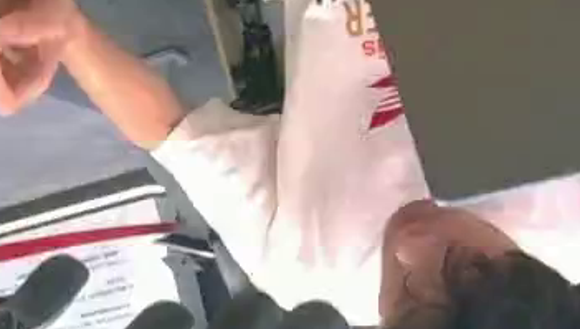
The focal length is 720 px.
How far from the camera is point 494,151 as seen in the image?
0.257 meters

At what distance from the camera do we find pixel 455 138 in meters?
0.261

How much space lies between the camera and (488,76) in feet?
0.883

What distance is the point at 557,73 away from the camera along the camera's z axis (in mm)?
266
